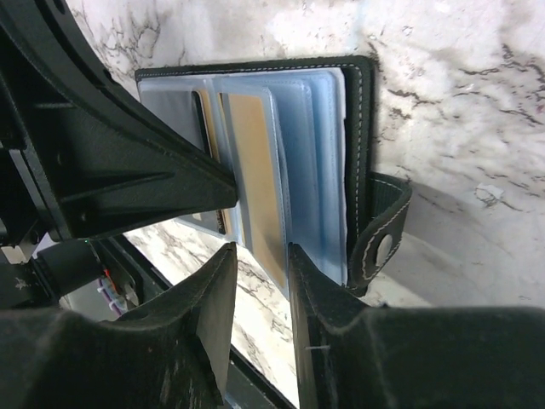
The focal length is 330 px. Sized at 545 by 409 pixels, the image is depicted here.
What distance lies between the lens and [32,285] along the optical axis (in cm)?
35.6

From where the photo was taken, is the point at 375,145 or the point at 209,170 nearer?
the point at 375,145

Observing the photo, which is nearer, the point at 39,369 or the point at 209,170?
the point at 39,369

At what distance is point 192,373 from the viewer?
0.225 feet

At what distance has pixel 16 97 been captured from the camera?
0.380ft

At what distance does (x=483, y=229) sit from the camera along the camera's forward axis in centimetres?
11.1

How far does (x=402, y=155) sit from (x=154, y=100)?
14.8 cm

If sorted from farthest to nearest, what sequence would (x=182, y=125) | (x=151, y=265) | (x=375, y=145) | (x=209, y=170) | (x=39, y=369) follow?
(x=151, y=265) → (x=182, y=125) → (x=209, y=170) → (x=375, y=145) → (x=39, y=369)

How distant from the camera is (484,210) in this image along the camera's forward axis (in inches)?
4.25

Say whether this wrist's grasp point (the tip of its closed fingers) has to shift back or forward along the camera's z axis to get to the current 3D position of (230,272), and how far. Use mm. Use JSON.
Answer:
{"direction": "back", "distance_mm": 28}

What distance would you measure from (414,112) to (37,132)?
0.139 metres

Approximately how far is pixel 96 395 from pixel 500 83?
0.115 m

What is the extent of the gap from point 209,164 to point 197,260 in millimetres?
118

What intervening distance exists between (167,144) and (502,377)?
14.7 centimetres

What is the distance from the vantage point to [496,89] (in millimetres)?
94

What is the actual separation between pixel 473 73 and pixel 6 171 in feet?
0.571

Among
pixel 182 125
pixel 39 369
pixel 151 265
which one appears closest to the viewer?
pixel 39 369

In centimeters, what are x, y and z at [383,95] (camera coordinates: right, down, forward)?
(3.8, -3.9, 11.6)

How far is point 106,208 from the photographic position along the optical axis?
16.2 cm

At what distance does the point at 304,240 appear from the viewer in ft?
0.499

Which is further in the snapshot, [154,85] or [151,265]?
[151,265]

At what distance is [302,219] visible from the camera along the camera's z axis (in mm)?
147

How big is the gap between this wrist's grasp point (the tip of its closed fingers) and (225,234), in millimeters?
63

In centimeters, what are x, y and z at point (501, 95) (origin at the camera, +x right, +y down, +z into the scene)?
(6.4, -3.2, 9.3)

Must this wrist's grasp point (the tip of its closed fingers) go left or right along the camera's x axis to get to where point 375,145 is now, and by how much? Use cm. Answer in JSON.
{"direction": "right", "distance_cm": 4.3}

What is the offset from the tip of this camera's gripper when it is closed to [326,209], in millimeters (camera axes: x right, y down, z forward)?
(27, -19, -11)

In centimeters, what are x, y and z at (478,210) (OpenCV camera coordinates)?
(6.7, 0.1, 10.9)
